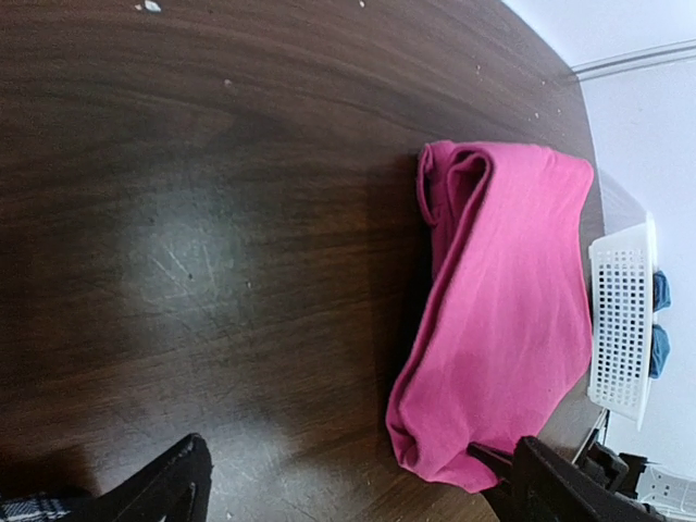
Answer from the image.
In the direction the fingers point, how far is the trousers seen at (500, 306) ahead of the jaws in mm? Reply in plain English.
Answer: 146 mm forward.
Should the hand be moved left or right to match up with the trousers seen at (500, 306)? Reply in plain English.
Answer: Pretty sure it's right.
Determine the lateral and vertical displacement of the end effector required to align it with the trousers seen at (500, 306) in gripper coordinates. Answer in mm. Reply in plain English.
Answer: It's 96 mm right and 33 mm down in the gripper's frame.
